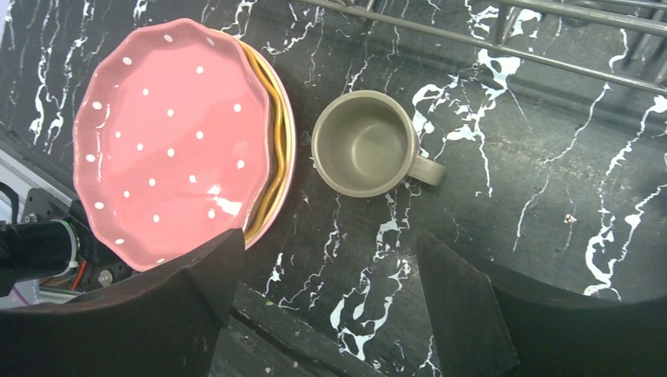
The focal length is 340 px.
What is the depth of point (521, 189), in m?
0.225
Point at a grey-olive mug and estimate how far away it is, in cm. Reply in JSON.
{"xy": [366, 156], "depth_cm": 25.6}
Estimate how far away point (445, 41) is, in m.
0.243
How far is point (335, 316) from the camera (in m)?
0.276
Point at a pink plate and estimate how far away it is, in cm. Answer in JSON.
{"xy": [175, 141], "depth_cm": 27.6}
